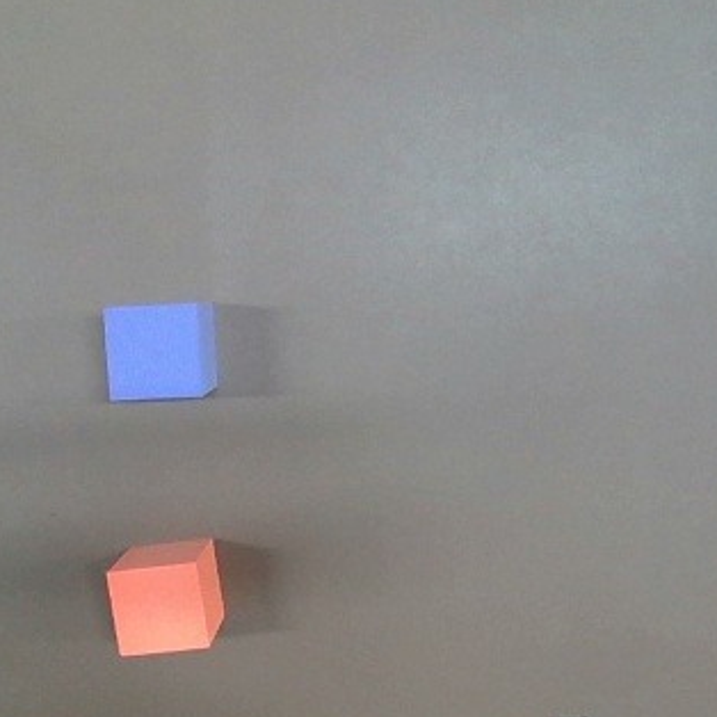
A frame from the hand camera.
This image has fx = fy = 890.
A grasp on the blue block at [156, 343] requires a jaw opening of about 6.8 cm.
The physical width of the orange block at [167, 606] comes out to 7.1 cm.
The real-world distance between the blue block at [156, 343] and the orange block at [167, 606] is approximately 17.5 cm.
